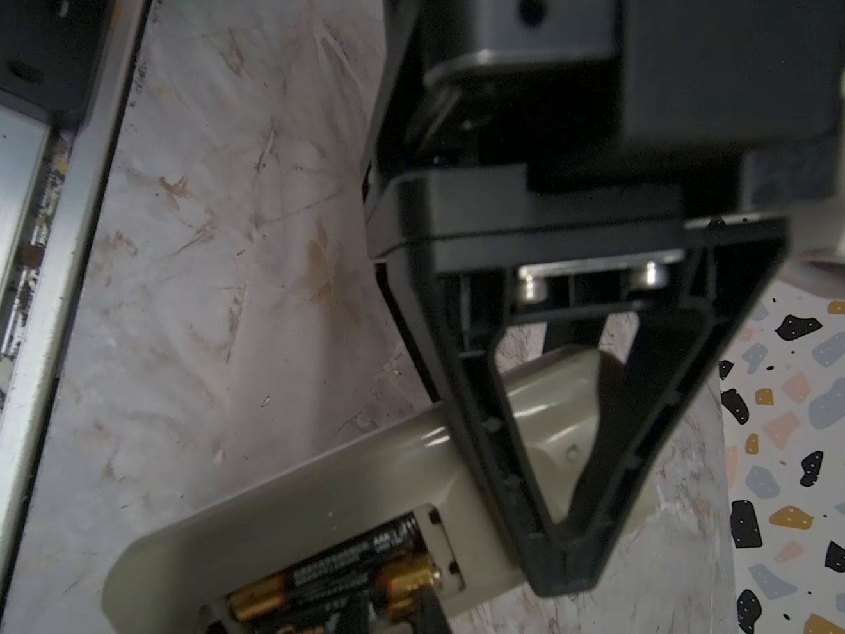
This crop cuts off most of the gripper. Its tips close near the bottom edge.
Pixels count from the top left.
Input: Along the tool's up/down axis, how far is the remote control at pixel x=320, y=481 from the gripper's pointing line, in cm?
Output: That's 2.4 cm up, gripper frame.
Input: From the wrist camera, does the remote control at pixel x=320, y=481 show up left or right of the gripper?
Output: left
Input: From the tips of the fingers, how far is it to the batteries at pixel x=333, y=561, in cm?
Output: About 1.6 cm straight-line.
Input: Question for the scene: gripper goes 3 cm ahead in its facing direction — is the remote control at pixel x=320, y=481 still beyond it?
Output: No.
